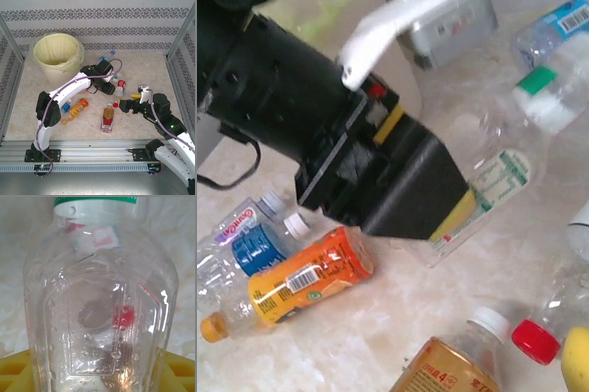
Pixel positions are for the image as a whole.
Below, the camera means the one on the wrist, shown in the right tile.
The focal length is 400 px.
Operator: What is the separation between the fingertips and the red-capped bottle at 551,324? Give it in mm. No need to be exact.
Robot: Close to 247 mm.
